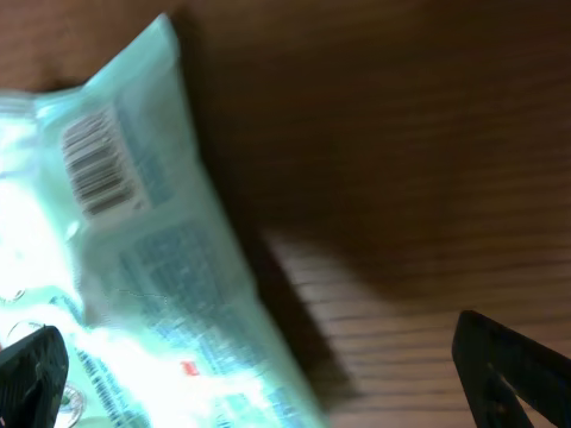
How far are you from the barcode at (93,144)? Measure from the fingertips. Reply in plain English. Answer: The gap between the jaw tips and the barcode at (93,144) is about 6 centimetres.
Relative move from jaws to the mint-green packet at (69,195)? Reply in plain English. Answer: The hand-frame displacement from the fingertips to the mint-green packet is 4 centimetres to the left, 4 centimetres up and 1 centimetre forward.
